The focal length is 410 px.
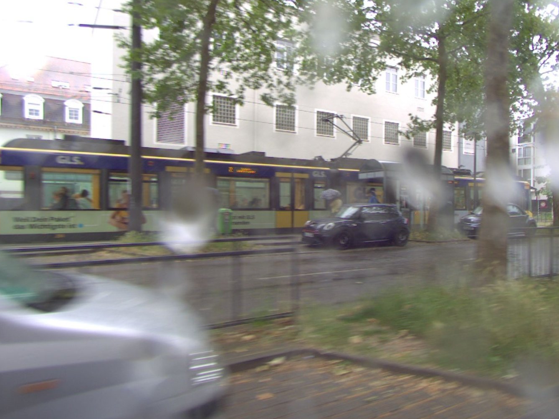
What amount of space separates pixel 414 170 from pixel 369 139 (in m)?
12.2

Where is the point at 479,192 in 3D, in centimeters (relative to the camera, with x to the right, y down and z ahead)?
(245, -20, 491)

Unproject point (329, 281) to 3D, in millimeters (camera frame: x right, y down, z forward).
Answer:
(1874, 2575, 15203)

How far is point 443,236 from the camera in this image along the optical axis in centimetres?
1530

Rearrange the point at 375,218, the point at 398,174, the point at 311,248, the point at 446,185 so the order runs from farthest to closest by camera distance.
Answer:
the point at 446,185 → the point at 398,174 → the point at 375,218 → the point at 311,248

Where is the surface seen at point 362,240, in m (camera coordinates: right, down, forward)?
(2.68, 0.94, 13.16)

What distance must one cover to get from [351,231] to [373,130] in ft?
57.7

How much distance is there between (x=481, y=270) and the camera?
4.73 meters

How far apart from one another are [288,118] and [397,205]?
10.5 meters

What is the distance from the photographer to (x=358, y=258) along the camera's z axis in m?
10.3

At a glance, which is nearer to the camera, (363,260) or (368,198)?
(363,260)

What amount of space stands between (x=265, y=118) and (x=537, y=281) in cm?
2023

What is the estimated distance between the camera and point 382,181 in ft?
53.2

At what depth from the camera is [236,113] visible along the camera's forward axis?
23769mm

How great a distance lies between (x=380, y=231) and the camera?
13464 mm

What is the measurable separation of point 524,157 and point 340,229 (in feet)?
164

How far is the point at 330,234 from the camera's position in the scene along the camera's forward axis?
12.6 meters

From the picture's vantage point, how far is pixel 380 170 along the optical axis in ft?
53.5

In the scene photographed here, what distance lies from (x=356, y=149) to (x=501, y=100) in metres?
23.8

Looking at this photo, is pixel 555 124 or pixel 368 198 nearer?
pixel 368 198

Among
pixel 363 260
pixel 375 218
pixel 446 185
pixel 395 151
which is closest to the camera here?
pixel 363 260

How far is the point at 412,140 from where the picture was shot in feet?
102

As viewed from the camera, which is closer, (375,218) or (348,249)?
(348,249)
